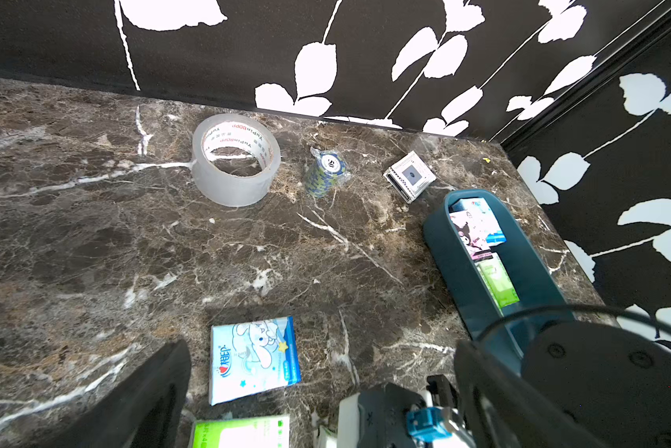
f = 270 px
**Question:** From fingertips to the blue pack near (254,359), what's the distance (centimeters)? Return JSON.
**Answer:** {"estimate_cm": 16.3}

